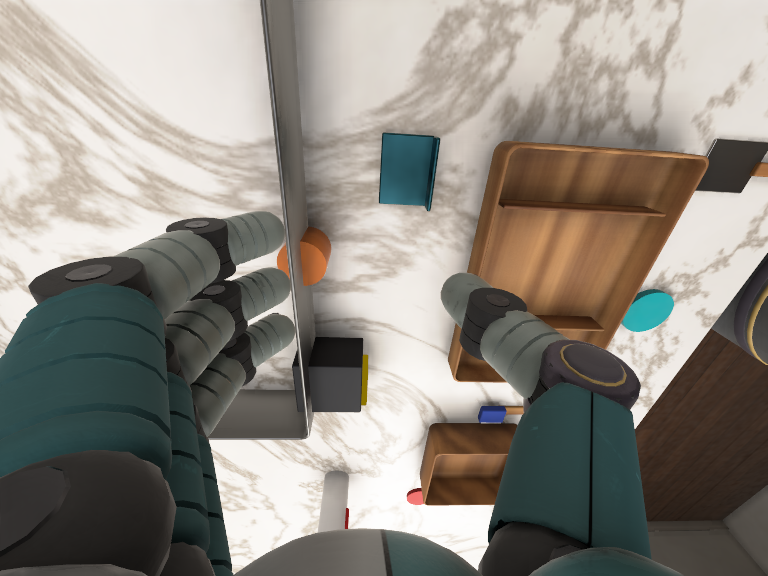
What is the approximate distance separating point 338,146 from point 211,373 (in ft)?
0.663

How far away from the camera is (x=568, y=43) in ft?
0.757

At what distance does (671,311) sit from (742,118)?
7.85 inches

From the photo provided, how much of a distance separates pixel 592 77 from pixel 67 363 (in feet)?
1.140

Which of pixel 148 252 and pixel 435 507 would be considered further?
pixel 435 507

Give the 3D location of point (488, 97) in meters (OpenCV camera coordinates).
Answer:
(0.085, -0.156, 0.247)

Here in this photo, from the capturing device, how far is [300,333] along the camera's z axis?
0.276 m

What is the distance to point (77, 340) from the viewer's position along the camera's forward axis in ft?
0.226

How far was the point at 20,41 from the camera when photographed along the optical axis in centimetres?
21.8

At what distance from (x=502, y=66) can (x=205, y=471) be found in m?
0.319

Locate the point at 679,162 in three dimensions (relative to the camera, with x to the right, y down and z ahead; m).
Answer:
(0.262, -0.111, 0.267)

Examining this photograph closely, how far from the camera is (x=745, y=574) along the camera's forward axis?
2504 mm

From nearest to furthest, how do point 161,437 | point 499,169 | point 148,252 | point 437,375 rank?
point 161,437
point 148,252
point 499,169
point 437,375

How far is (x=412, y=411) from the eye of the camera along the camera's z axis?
1.440ft

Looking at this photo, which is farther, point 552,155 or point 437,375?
point 437,375

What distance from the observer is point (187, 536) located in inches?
2.95

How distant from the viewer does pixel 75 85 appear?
9.15 inches

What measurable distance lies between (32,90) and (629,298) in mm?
557

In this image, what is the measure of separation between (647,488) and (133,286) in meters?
3.664

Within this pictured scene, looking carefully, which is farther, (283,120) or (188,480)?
(283,120)

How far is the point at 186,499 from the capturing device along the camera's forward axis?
0.264 feet

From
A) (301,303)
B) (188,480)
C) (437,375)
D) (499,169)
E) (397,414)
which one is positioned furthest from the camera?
(397,414)

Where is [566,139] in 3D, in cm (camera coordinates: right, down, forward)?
(16.0, -13.0, 26.5)
